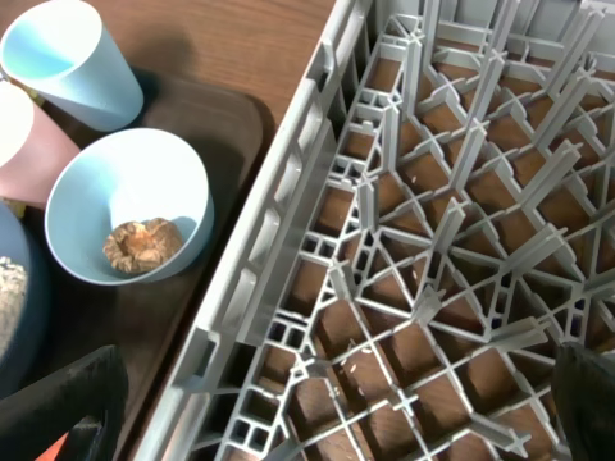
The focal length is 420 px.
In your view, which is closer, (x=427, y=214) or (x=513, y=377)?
(x=513, y=377)

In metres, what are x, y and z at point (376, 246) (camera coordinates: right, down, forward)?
(0.050, 0.011, 0.297)

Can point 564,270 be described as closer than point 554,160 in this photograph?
No

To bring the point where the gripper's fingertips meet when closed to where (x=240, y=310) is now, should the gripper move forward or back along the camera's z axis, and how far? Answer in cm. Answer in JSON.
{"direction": "forward", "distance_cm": 15.4}

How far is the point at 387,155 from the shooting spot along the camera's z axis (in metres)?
0.303

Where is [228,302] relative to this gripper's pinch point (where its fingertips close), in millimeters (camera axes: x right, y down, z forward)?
(-50, 5, 138)

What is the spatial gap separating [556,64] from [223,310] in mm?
305

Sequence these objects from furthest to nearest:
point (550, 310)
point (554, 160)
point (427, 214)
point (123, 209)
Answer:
point (123, 209)
point (427, 214)
point (550, 310)
point (554, 160)

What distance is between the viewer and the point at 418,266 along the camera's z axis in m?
0.293

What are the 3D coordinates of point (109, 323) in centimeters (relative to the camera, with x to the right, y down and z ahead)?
(-14.8, 7.0, 32.6)

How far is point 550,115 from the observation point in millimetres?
287

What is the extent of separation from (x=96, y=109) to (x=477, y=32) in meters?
0.326

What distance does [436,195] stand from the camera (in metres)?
0.305

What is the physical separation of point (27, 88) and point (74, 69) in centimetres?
13.0

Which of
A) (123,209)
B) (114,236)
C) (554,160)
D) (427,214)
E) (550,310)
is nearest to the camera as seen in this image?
(554,160)

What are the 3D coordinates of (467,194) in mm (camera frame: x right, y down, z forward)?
(123, -28, 311)

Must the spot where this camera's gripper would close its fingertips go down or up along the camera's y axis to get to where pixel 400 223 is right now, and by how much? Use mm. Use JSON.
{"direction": "up", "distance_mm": 40}

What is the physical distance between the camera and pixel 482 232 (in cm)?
29.2

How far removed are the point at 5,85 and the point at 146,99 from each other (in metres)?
0.109

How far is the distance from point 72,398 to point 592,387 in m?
0.097

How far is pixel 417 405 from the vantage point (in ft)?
0.890

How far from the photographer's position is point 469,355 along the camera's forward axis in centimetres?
26.5

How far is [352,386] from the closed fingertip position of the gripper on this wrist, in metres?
0.204

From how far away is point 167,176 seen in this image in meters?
0.333

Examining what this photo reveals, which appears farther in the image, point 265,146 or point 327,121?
point 265,146

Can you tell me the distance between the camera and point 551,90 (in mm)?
319

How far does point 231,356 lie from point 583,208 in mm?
267
